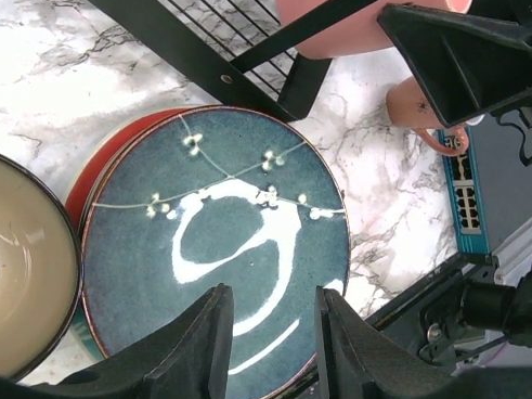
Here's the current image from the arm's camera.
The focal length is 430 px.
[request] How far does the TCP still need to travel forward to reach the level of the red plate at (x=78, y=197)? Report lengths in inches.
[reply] About 3.7 inches along the axis.
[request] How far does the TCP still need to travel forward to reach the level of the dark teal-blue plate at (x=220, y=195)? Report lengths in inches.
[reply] About 5.5 inches along the axis.
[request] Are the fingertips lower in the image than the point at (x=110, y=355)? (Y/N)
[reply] N.
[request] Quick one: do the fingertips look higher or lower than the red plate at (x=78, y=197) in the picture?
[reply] In the picture, the fingertips appear lower than the red plate at (x=78, y=197).
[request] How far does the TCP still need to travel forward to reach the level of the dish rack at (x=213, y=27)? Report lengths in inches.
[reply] About 10.5 inches along the axis.
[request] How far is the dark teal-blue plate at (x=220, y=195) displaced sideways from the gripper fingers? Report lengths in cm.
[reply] From here, 4.5 centimetres to the left.
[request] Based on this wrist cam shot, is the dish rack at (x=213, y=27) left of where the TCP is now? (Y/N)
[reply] Y.
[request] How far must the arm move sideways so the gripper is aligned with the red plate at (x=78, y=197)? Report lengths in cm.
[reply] Around 11.6 centimetres to the left.
